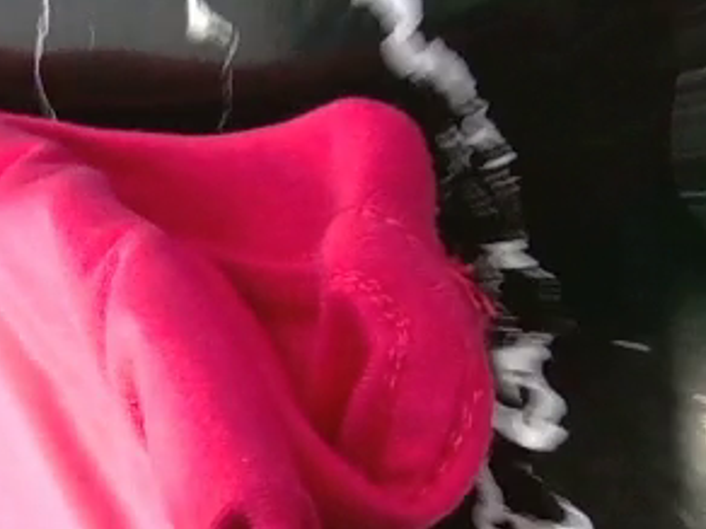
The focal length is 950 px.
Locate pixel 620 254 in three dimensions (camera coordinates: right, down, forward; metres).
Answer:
(0.040, -0.001, 0.149)

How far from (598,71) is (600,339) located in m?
0.043

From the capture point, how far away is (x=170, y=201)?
156mm

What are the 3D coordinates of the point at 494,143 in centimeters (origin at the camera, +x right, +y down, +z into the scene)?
(2.2, -1.9, 15.4)

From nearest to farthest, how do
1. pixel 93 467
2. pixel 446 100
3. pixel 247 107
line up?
pixel 446 100
pixel 247 107
pixel 93 467

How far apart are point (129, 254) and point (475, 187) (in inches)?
2.41

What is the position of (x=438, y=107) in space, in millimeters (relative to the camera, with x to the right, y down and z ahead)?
(13, -25, 156)

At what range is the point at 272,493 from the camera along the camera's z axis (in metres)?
0.095

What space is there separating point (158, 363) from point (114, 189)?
0.058 metres

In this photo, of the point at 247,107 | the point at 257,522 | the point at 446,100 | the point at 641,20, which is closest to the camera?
the point at 257,522

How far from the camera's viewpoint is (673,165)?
0.457 ft

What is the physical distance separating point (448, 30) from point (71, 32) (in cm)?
8.8

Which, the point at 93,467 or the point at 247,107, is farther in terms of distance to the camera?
the point at 93,467

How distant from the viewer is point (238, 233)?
14.6 cm

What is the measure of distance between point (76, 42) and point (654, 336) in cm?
12.8

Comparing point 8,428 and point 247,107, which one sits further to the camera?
point 8,428

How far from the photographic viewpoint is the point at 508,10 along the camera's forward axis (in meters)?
0.144

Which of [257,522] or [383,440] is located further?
[383,440]

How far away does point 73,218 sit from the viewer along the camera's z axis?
0.143 m

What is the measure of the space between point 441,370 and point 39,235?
77 mm

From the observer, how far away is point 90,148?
17.1 cm

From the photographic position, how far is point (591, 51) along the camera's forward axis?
0.459 ft

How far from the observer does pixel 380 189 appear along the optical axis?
0.456 feet
